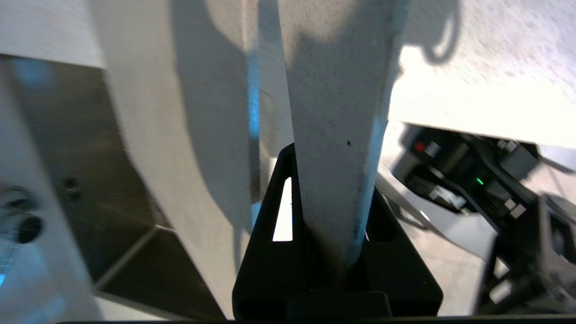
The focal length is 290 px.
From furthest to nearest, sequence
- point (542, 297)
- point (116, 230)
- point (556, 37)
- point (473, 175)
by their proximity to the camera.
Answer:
1. point (473, 175)
2. point (116, 230)
3. point (542, 297)
4. point (556, 37)

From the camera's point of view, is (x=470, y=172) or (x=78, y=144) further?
(x=470, y=172)

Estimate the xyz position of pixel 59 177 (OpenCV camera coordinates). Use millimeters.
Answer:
(-439, 28, 554)

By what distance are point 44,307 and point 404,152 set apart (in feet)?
3.651

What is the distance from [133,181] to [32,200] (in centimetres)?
21.2

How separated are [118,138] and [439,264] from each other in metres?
1.517

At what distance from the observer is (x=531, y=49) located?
0.818ft

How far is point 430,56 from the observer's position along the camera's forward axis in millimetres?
273

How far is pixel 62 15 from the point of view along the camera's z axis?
0.352 metres

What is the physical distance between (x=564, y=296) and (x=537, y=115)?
305 millimetres

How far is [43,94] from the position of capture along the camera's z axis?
0.493 m

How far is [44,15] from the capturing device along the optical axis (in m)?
0.359

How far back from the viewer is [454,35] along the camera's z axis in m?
0.260

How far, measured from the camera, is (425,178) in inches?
39.75

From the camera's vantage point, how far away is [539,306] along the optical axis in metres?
0.412

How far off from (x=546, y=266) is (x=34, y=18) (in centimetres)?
81.4

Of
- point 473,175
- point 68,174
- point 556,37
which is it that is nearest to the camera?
point 556,37

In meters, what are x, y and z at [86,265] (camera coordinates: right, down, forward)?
(-0.458, 0.234, 0.654)

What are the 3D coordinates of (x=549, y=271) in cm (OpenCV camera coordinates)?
(40.6, 16.8, 43.8)

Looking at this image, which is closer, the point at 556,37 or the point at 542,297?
the point at 556,37

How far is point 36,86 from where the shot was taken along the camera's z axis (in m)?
0.480

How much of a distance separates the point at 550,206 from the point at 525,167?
0.957 feet

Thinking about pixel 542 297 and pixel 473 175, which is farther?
pixel 473 175
